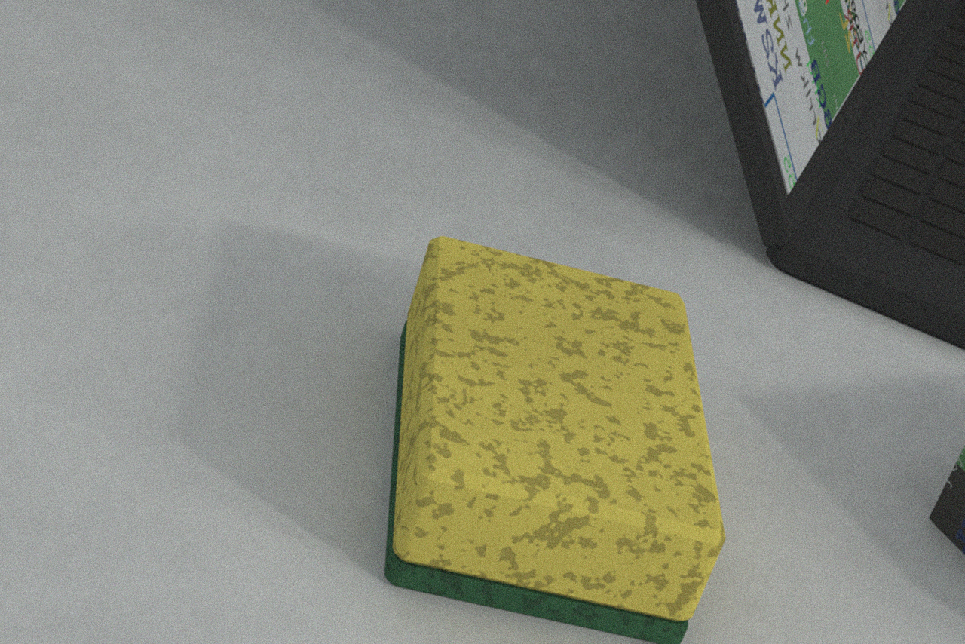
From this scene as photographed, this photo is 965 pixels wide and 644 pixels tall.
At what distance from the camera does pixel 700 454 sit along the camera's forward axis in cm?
41.3

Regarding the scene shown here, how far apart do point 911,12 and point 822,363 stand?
0.271m

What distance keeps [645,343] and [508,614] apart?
0.259 ft

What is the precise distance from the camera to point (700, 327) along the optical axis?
1.722ft

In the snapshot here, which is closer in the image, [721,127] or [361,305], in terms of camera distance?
[361,305]

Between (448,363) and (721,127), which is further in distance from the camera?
(721,127)

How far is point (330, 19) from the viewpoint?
63.2cm

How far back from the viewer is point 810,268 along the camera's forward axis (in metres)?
0.561

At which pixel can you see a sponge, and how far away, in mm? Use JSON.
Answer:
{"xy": [550, 446], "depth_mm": 400}

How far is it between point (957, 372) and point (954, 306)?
2.0cm

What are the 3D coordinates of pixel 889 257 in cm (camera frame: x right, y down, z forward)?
(11.8, -1.9, 56.6)

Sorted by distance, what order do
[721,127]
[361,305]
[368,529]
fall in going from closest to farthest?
[368,529] → [361,305] → [721,127]

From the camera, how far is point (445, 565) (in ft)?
1.290

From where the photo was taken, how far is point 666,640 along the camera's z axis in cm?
40.3

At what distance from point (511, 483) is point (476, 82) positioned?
259 millimetres

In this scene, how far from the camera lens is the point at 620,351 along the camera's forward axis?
440 mm

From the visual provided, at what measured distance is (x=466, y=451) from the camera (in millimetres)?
390

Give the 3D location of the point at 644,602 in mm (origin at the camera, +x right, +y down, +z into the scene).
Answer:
(33, 57, 398)
